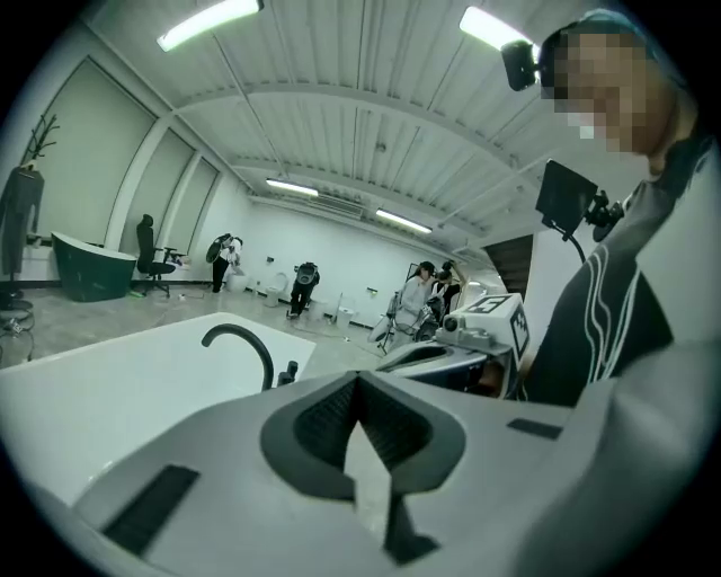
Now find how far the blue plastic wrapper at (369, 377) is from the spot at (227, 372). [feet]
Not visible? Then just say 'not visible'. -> not visible
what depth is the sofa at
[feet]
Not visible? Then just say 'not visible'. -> not visible
